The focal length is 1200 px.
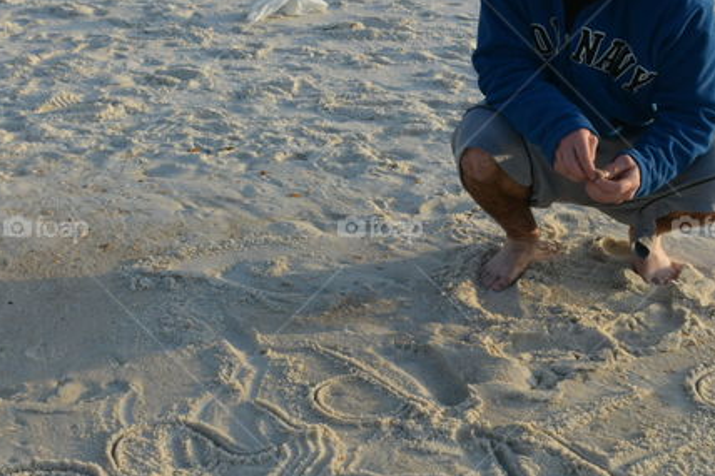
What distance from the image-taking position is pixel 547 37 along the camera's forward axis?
11.5 ft

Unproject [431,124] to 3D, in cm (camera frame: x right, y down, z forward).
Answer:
(31, -48, 505)

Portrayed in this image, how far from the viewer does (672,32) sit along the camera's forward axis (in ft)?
10.9

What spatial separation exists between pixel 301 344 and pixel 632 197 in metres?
1.04

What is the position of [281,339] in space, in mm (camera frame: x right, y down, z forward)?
(-222, 297, 3491)

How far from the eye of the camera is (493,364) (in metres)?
3.34

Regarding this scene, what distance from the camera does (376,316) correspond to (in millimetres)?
3612

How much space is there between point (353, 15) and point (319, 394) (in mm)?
3646

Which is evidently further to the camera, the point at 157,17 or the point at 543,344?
the point at 157,17

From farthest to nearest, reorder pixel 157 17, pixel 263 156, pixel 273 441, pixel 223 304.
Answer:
1. pixel 157 17
2. pixel 263 156
3. pixel 223 304
4. pixel 273 441

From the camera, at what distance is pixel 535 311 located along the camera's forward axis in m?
3.62

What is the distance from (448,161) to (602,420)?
5.84ft

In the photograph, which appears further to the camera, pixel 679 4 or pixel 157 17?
pixel 157 17

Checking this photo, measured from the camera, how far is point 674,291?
3.70 meters

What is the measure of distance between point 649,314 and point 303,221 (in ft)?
4.12

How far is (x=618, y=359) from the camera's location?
3.38 metres

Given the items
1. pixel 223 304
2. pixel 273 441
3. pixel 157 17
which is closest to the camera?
pixel 273 441

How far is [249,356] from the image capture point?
342 centimetres

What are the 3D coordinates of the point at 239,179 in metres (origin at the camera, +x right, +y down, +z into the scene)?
(-0.44, -0.22, 4.51)

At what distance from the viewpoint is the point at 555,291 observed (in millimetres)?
3723

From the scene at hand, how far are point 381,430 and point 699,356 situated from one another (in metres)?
0.97

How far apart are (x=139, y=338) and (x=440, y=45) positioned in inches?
120

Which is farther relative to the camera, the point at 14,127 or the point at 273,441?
the point at 14,127
